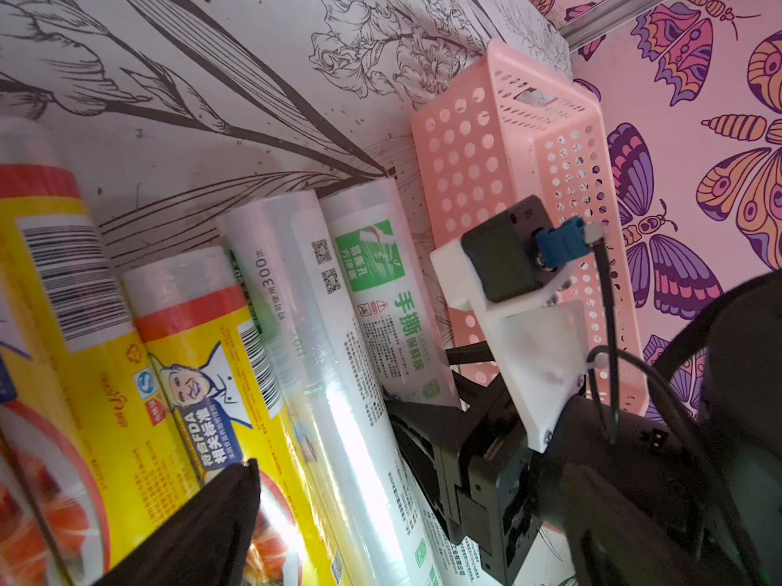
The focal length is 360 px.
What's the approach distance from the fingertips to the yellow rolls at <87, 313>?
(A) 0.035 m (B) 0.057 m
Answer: A
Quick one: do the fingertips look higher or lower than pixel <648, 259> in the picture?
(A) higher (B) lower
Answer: B
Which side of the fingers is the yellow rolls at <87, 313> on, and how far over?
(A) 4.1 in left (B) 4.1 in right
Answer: A
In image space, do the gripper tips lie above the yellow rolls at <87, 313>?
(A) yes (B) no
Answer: B
